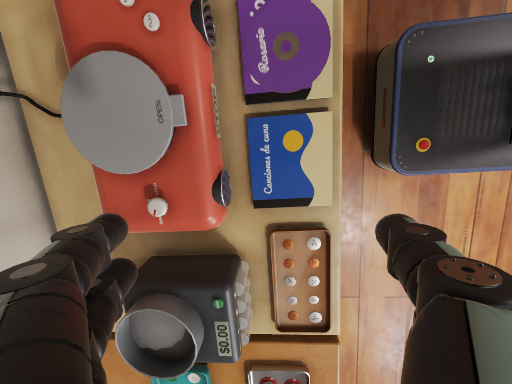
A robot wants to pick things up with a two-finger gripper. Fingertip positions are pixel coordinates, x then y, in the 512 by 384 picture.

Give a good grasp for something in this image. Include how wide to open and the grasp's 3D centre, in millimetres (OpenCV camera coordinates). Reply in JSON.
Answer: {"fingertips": [[151, 190], [171, 218]], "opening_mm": 47, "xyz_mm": [-129, 17, 326]}

